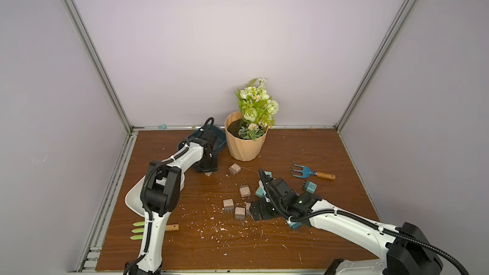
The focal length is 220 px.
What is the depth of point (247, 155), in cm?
103.9
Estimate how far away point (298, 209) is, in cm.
58.6
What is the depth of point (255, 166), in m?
1.07
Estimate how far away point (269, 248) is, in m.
0.83
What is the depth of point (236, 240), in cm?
85.0
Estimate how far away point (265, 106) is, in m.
0.92
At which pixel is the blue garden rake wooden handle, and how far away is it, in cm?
(306, 172), 104.7 cm
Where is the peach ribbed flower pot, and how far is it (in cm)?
(243, 149), 99.1 cm
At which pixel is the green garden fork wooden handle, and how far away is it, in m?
(169, 227), 0.865 m
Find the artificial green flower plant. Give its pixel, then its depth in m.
(258, 109), 0.921 m
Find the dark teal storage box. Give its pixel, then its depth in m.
(220, 135), 1.127 m
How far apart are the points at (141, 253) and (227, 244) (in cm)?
32.8
